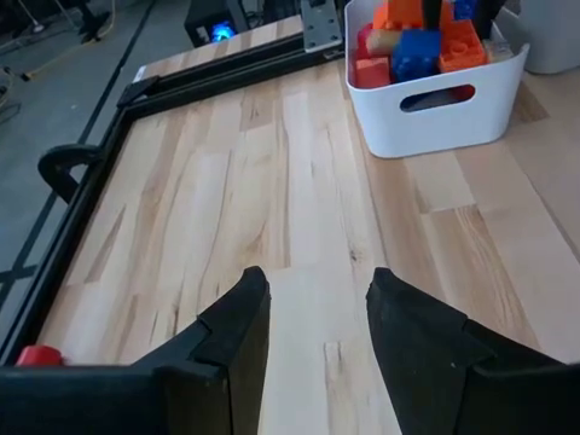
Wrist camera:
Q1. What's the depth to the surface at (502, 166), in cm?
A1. The z-distance from the camera to the surface at (502, 166) is 33.1 cm.

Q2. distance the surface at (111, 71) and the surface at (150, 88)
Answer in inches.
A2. A string stretched from the surface at (111, 71) to the surface at (150, 88) would measure 119.9 in.

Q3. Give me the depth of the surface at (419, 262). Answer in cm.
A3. The camera sees the surface at (419, 262) at a depth of 29.4 cm.

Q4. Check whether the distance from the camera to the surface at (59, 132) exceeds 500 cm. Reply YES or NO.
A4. NO

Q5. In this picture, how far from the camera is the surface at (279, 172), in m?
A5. Seen from the camera, the surface at (279, 172) lies at a depth of 0.412 m.

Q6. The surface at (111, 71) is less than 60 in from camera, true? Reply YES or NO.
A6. NO

